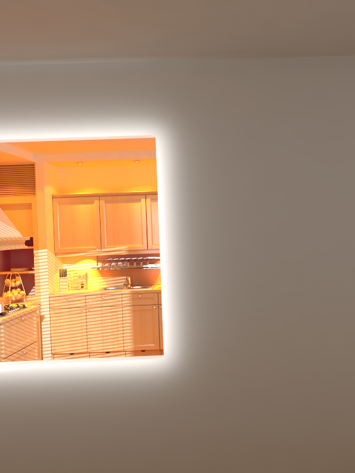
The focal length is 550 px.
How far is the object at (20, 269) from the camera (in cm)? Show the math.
Edges: (10, 270), (30, 269)
Physical size ≈ 25.2 cm
Size in pixels = sqrt((30 - 10)^2 + (270 - 269)^2) = 20 px
Distance from the camera = focal length * physical size / size in pixels = 550 * 25.2 / 20 = 693.0 cm
